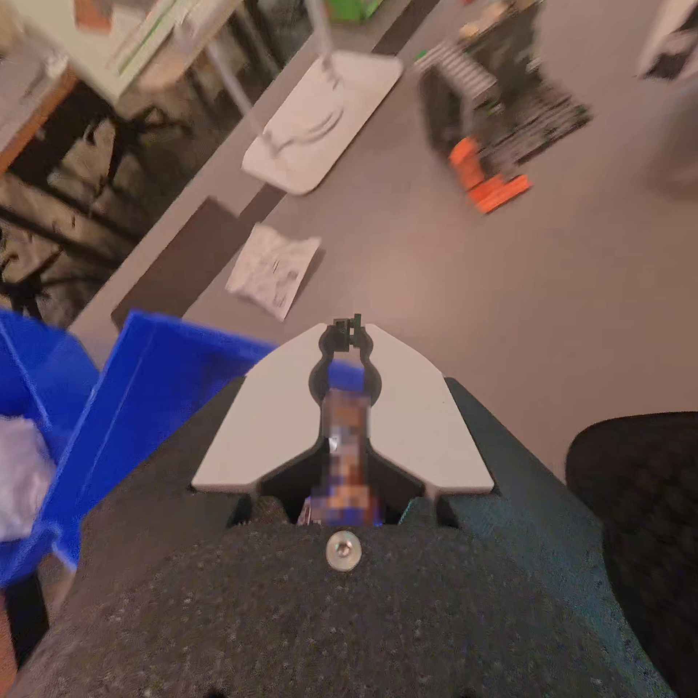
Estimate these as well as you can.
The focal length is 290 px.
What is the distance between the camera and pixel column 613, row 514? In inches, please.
7.6
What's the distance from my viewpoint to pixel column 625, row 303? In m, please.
0.236
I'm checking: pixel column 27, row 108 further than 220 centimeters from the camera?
Nope
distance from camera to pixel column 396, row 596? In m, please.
0.044
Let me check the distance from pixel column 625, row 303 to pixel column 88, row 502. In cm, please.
51.7
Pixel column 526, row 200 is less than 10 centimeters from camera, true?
Nope
